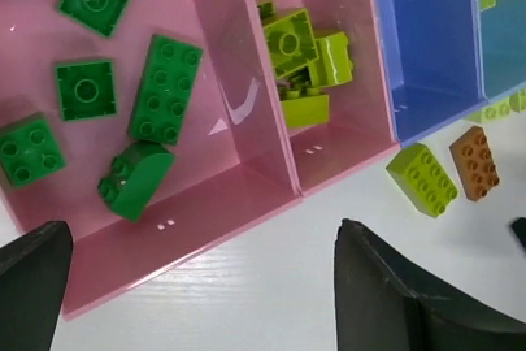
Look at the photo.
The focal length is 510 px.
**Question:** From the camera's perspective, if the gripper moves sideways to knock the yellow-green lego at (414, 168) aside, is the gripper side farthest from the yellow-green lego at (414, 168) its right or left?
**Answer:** Left

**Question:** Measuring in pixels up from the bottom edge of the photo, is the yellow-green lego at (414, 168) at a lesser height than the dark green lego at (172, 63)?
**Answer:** Yes

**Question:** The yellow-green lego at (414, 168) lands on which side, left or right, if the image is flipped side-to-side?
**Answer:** Left

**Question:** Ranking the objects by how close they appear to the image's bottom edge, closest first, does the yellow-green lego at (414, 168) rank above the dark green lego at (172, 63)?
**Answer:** Yes

